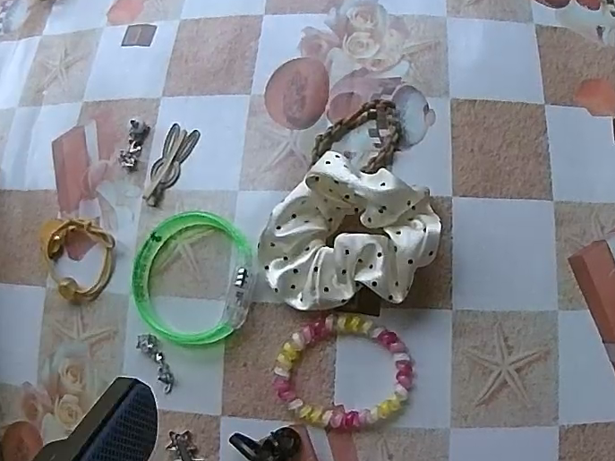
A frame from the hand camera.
Operator: Before I do anything, I need to know how wide the white dotted scrunchie at (313,272) is.
Robot: 0.083m.
